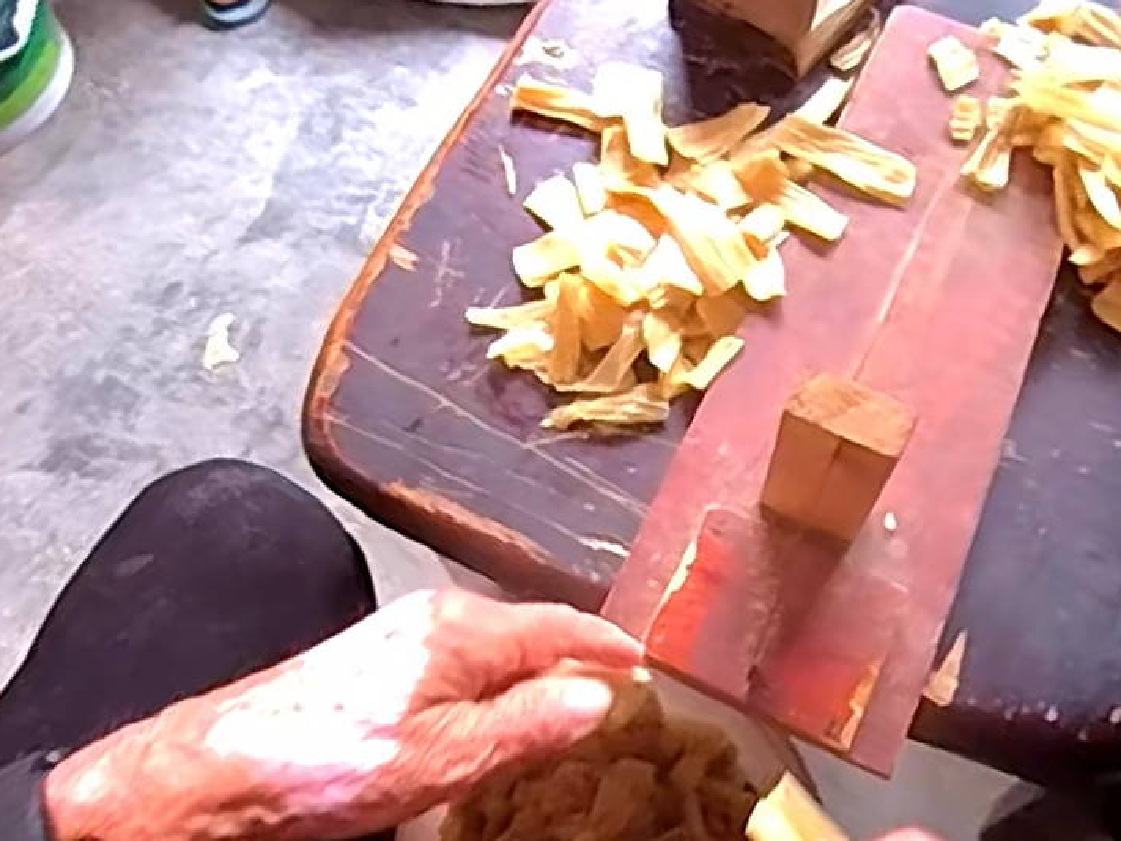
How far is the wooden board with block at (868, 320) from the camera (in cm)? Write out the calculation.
Opposite edges: (971, 30), (667, 673)
True size ≈ 28.1 cm
Size in the image = √((971 − 667)² + (673 − 30)²) = 711 px
Focal length ≈ 1100 px
Depth = focal length × true size ÷ size in the image = 1100 × 28.1 ÷ 711 = 43.5 cm
